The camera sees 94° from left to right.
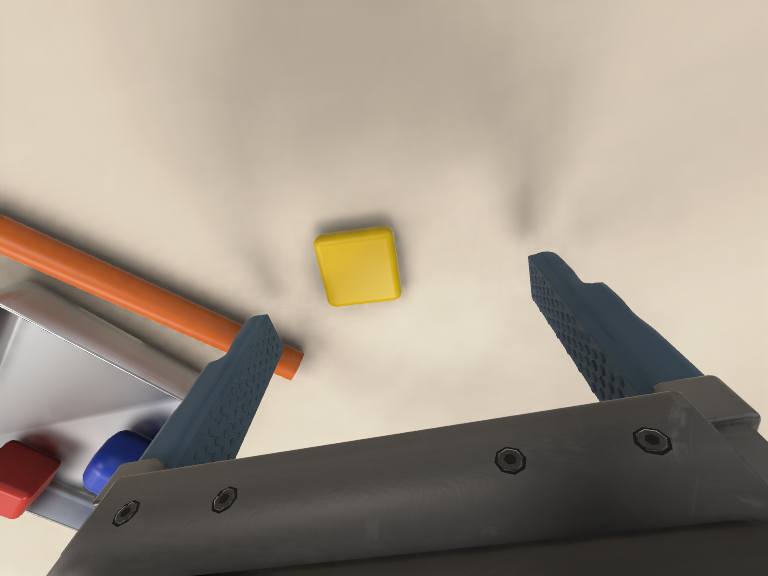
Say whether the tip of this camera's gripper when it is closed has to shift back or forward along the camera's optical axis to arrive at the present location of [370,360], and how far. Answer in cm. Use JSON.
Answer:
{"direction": "forward", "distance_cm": 4.3}

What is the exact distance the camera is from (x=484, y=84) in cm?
13.4

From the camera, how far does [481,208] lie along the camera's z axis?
15.6 centimetres

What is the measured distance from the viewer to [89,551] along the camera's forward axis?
0.06 metres

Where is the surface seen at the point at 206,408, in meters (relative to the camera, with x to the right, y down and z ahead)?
(-0.055, 0.037, 0.111)

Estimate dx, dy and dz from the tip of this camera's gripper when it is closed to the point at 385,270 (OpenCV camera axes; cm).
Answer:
(-0.4, -1.5, 0.6)

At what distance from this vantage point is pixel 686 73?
130mm

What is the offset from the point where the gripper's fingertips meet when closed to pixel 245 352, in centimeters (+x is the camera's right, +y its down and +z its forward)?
(-5.7, 1.7, -1.9)

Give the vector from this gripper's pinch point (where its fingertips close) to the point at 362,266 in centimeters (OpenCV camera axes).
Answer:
(-1.5, -1.7, 0.6)

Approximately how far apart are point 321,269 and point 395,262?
0.110ft

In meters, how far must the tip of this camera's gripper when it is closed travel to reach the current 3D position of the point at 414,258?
0.03

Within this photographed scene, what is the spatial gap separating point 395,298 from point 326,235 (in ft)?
0.14

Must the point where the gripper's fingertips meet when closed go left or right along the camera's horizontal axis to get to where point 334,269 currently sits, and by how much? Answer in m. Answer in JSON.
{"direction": "left", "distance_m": 0.027}

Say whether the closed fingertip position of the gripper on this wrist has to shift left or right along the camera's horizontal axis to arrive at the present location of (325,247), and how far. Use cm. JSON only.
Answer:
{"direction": "left", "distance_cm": 3.1}

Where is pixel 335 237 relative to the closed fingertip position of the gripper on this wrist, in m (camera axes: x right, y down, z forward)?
(-0.026, -0.029, 0.002)

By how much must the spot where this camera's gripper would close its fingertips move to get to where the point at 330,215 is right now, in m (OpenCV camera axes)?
(-0.029, -0.040, 0.006)

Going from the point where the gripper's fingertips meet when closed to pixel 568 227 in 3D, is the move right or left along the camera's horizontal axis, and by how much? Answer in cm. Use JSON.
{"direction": "right", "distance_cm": 7.6}

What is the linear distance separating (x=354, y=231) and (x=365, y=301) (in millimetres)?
34

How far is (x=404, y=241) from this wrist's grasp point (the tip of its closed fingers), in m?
0.03

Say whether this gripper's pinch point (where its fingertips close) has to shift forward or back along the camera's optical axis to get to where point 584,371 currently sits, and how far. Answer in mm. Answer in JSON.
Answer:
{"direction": "back", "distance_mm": 51}
